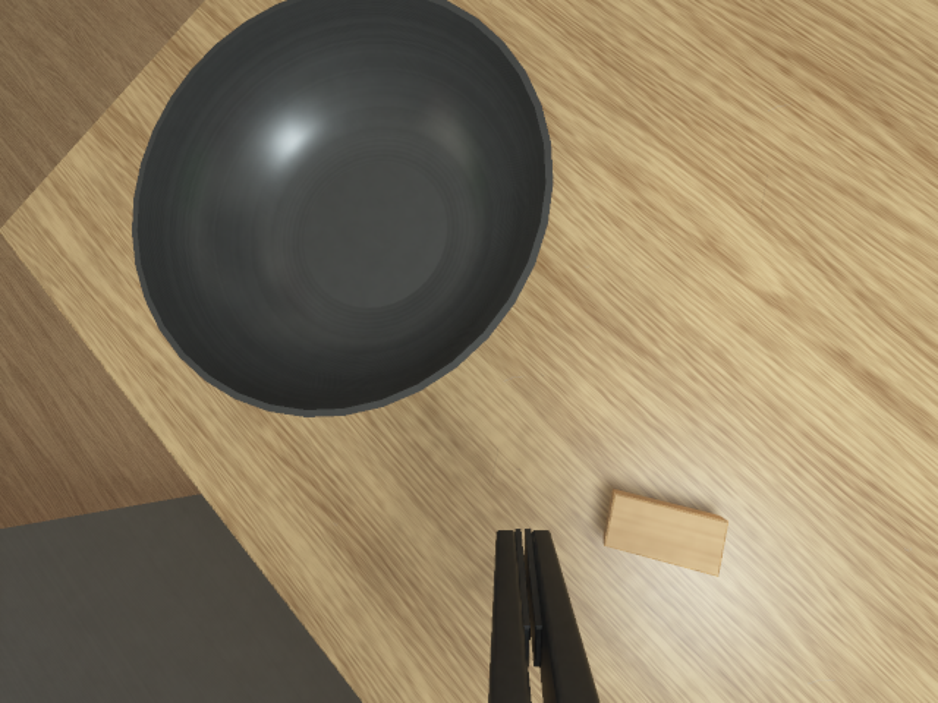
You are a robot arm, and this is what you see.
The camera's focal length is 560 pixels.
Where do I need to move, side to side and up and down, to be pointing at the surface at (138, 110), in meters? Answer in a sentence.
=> Move 0.224 m to the left and 0.110 m up to align with the surface at (138, 110).
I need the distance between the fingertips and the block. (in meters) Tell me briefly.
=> My estimate: 0.113 m.
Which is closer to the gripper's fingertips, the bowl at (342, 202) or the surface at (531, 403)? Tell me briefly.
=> Go with the surface at (531, 403).
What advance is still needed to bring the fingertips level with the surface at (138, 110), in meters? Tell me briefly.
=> 0.255 m more.
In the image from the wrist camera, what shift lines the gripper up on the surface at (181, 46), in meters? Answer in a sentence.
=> The offset is 0.198 m to the left and 0.147 m up.
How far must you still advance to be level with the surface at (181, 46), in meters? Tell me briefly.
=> Something like 0.271 m.
